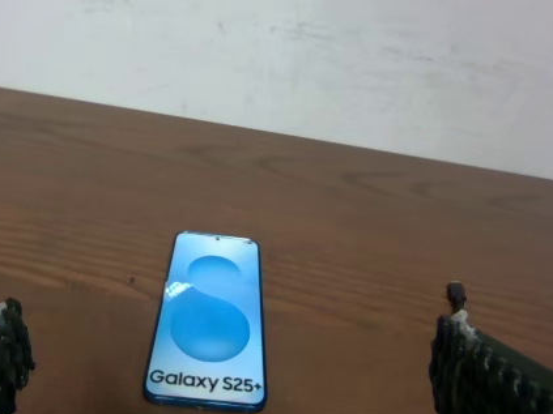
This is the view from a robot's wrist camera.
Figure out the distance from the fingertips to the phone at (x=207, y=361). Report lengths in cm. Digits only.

18.9

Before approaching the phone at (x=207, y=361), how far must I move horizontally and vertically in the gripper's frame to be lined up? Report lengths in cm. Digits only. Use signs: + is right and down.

[-1.7, 14.2]

